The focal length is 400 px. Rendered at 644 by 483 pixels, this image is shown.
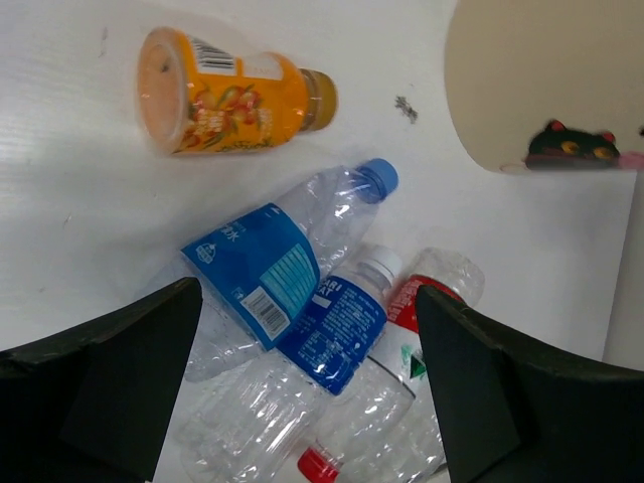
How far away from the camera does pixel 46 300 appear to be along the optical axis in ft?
0.72

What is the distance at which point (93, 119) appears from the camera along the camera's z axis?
220 millimetres

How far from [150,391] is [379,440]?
27.2 cm

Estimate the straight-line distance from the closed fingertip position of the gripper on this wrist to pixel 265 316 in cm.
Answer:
8.9

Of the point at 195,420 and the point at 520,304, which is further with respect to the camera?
the point at 520,304

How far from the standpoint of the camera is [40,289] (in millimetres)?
218

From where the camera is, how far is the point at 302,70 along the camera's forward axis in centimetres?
25.8

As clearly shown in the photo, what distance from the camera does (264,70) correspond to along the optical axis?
0.21m

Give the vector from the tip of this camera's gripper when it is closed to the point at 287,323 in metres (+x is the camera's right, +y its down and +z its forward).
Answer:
(-0.015, 0.031, 0.089)

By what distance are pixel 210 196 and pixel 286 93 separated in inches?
3.40

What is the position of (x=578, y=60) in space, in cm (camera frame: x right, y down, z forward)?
(19.9, -14.3, 30.4)

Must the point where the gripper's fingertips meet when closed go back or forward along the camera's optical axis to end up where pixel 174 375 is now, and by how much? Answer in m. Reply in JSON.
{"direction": "back", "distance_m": 0.023}

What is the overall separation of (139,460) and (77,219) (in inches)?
6.58

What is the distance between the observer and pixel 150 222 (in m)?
0.24

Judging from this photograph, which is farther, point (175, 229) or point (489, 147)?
point (489, 147)

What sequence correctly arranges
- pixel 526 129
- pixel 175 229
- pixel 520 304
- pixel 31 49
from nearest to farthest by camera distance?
pixel 31 49
pixel 175 229
pixel 526 129
pixel 520 304

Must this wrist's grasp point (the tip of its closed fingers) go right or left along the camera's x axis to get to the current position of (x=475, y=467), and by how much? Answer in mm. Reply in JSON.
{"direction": "right", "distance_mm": 42}

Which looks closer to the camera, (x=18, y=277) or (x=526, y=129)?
(x=18, y=277)

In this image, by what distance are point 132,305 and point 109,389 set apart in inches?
1.16

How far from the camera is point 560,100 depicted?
321 mm

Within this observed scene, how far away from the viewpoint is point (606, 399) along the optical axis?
0.161 feet

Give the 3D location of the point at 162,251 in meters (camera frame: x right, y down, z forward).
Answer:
(-0.102, 0.004, 0.252)

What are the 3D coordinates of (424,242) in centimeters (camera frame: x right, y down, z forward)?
(10.1, -0.3, 39.0)

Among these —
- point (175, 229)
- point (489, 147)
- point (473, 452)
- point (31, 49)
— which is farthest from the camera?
point (489, 147)

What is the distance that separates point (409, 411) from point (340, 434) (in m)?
0.08

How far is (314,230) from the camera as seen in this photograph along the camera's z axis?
0.26m
